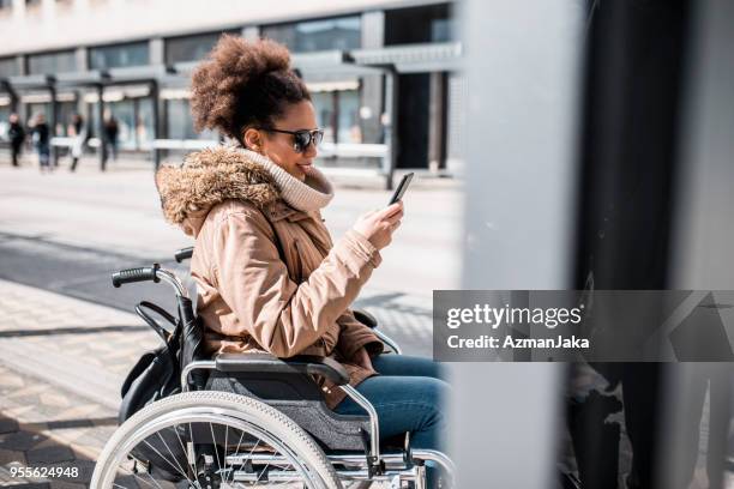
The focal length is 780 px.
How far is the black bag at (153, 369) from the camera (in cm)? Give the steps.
Edges: (144, 300), (122, 423)
Physical size: about 36.6 cm
Size in the image = sqrt((144 - 122)^2 + (423 - 300)^2) = 125 px
Distance = focal length * physical size / size in the image = 780 * 36.6 / 125 = 228.4 cm
